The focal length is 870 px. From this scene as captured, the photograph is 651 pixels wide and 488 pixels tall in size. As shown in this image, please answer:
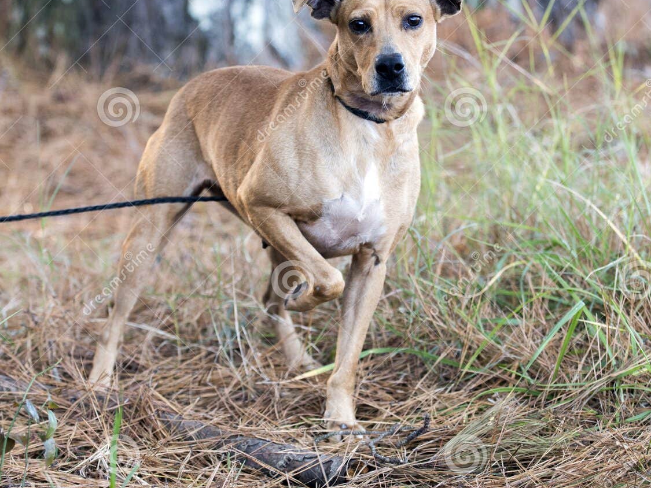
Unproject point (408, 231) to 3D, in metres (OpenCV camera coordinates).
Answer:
(0.36, -0.05, 3.77)

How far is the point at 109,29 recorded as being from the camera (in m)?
6.31

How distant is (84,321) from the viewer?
3.91 metres

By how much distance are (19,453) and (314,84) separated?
159cm

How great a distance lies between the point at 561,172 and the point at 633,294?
0.89 metres

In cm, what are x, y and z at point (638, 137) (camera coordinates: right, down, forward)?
(180, -61, 489)

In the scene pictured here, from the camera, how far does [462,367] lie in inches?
129

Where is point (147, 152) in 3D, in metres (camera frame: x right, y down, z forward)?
(-0.75, -0.39, 3.73)

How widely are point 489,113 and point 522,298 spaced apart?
1474 mm

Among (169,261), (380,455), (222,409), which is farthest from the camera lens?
(169,261)

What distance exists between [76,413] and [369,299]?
1135mm

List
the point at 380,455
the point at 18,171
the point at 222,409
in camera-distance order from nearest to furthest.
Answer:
the point at 380,455 → the point at 222,409 → the point at 18,171

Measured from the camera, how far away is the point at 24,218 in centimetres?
323

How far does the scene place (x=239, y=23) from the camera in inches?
243

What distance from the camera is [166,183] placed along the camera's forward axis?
11.8 feet

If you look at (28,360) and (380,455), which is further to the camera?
(28,360)

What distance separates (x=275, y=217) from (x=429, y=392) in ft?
2.84

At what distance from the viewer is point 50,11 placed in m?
6.48

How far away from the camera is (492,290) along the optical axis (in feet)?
11.6

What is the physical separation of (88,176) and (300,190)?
10.8 ft

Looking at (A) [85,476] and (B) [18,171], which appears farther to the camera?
(B) [18,171]

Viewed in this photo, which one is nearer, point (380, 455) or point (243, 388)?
point (380, 455)

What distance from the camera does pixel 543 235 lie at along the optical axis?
3.66m
